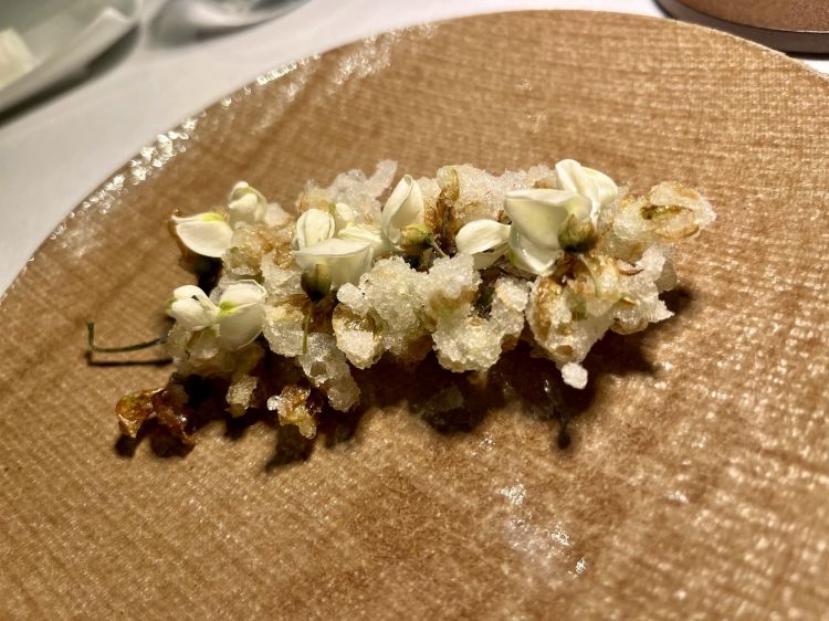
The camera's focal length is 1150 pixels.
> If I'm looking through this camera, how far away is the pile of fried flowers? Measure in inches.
roughly 8.7in
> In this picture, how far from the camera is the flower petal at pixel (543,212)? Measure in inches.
roughly 8.4in
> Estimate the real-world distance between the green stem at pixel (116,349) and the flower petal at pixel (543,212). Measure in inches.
roughly 4.1in
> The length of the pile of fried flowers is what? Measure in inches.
roughly 4.8in
